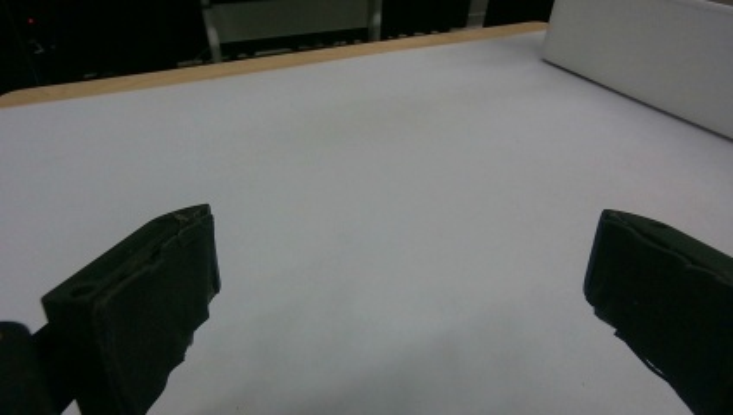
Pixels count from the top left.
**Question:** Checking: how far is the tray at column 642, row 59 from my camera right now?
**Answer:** 0.360 m

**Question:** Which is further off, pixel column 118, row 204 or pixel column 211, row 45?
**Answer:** Pixel column 211, row 45

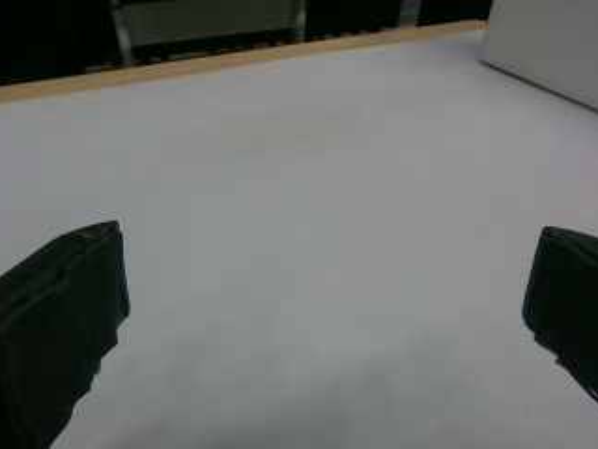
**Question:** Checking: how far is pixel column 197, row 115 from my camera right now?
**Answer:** 0.337 m

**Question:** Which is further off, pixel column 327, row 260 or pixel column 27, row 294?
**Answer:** Pixel column 327, row 260

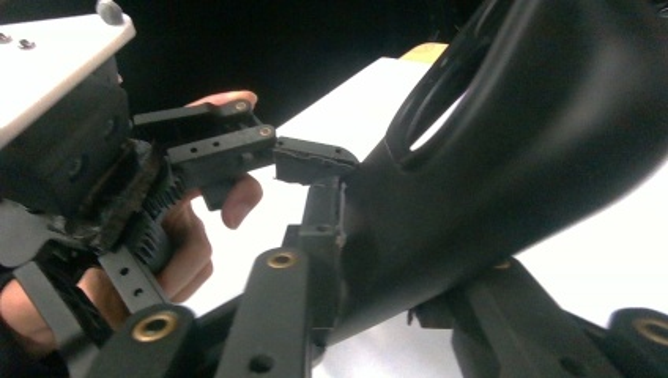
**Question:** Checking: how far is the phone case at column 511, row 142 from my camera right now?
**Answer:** 0.054 m

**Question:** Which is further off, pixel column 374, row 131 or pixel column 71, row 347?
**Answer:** Pixel column 374, row 131

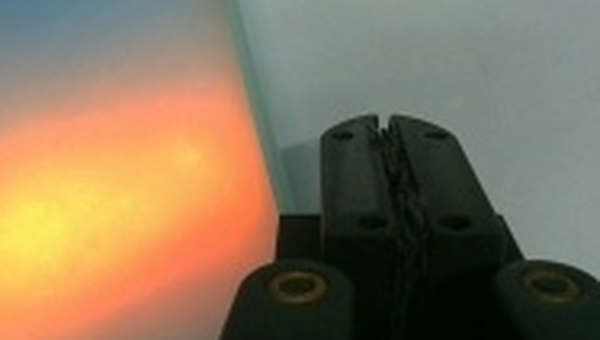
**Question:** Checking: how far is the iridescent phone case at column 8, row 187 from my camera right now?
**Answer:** 0.112 m

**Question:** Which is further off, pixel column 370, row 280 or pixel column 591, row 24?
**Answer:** Pixel column 591, row 24

